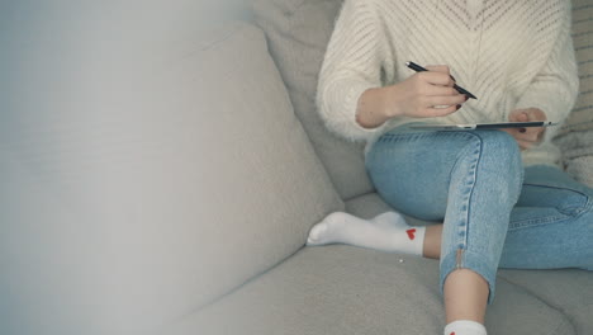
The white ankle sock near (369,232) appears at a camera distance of 1.5 metres.
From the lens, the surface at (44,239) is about 1.2 metres away.
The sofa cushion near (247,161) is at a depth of 1.4 metres.
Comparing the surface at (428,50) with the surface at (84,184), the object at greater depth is the surface at (428,50).
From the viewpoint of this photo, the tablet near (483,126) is 1.4 metres away.
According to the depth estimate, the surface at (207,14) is 1.6 metres from the camera.
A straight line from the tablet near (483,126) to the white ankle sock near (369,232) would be 0.3 metres long.
